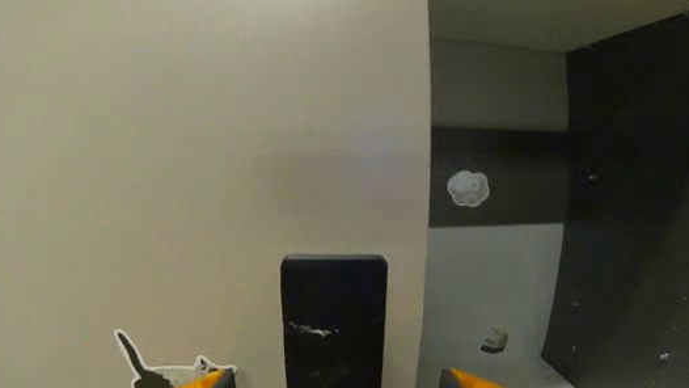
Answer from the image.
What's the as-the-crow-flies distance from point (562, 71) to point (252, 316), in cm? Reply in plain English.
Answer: That's roughly 42.3 cm.
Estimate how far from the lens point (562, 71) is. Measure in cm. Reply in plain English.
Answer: 39.7 cm.
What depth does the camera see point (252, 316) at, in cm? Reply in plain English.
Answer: Somewhere near 15.0 cm.
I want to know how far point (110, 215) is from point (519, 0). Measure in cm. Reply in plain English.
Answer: 28.7 cm
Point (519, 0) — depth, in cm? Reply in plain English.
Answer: It's 24.6 cm away.
